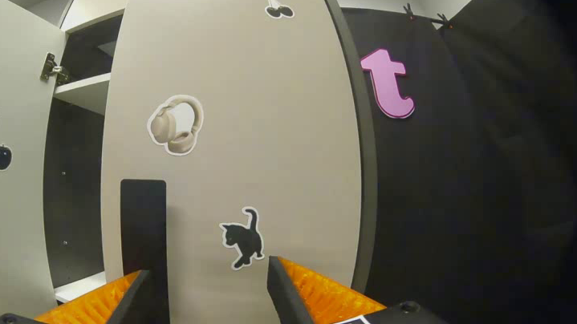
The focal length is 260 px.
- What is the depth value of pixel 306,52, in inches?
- 10.5 inches
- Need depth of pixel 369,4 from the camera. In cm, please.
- 136.0 centimetres
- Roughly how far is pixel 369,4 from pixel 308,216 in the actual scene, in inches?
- 68.5 inches
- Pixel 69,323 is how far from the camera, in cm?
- 5.5 centimetres
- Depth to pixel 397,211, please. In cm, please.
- 78.1 centimetres
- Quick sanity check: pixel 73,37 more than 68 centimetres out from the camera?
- No
